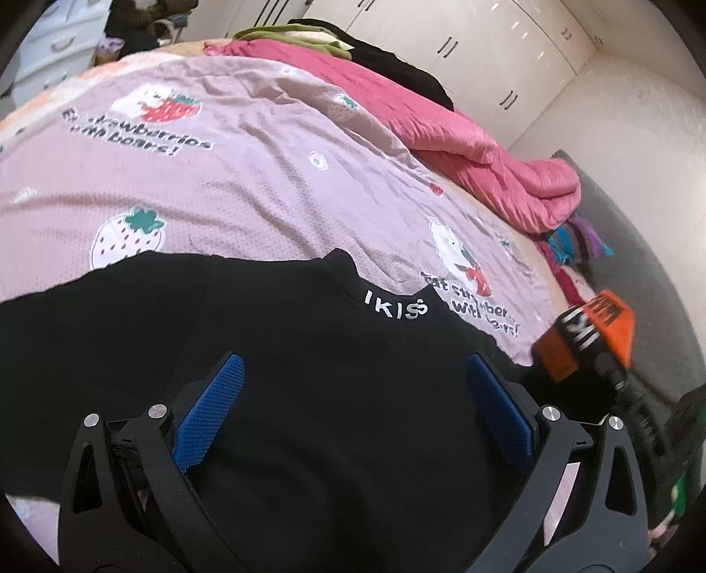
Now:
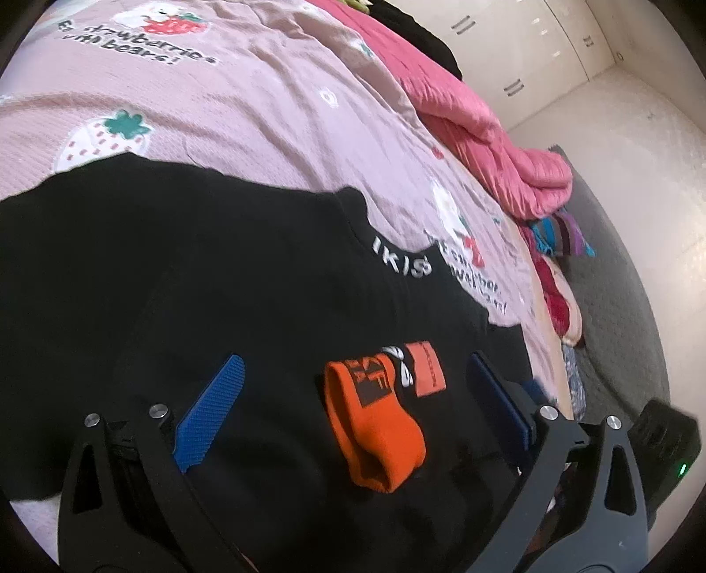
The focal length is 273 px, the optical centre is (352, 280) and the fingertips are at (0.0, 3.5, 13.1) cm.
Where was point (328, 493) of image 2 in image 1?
[335, 511]
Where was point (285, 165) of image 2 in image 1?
[280, 238]
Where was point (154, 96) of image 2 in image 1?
[162, 190]
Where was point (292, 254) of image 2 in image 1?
[289, 318]
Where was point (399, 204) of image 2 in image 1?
[393, 252]
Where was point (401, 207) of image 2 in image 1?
[395, 255]
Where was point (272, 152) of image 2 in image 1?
[268, 228]
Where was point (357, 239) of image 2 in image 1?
[348, 295]
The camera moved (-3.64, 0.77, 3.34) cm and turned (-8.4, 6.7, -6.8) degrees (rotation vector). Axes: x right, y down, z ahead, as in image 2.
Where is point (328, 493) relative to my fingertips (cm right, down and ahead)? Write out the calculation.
Same point in image 1: (335, 511)
Lens distortion: too large to triangulate
Depth by eye ≈ 11.6 cm
Right of the camera ≈ -1.3 cm
Down from the camera ≈ 11.8 cm
Offset = (right, down, depth) - fingertips = (-1.3, 11.8, 11.6) - (0.0, 3.5, 13.1) = (-1.3, 8.3, -1.5) cm
Would the fingertips close on that exact spot? no
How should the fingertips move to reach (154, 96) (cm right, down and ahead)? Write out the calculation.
Same point in image 1: (162, 190)
Lens distortion: too large to triangulate
Depth by eye ≈ 13.0 cm
Right of the camera ≈ -15.3 cm
Down from the camera ≈ -14.3 cm
Offset = (right, down, depth) - fingertips = (-15.3, -14.3, 13.0) - (0.0, 3.5, 13.1) = (-15.3, -17.8, -0.1) cm
Would the fingertips close on that exact spot? no
